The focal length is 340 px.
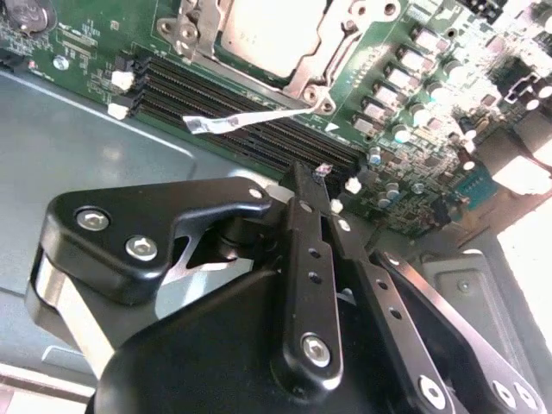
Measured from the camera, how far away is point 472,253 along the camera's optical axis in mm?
203

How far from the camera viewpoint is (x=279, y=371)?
0.061 metres

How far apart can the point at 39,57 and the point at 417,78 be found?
20.9 cm

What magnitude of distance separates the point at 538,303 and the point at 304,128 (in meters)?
0.148

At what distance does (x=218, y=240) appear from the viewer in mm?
108

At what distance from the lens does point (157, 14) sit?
16.9 centimetres

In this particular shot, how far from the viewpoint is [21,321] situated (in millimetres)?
122

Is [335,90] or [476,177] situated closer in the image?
[335,90]

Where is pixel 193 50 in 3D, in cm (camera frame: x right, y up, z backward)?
(-4.2, 8.0, -17.6)

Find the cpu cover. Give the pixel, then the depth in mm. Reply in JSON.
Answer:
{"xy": [315, 68], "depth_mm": 172}

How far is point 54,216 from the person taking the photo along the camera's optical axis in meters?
0.068

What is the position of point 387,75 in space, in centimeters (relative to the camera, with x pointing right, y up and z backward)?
(5.7, 6.5, -17.2)

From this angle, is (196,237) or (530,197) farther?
(530,197)

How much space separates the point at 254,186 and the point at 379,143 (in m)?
0.117

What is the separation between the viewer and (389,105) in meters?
0.187

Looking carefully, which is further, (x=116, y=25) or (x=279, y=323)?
(x=116, y=25)

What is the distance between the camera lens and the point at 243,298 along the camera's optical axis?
3.02 inches

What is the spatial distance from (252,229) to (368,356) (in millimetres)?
50
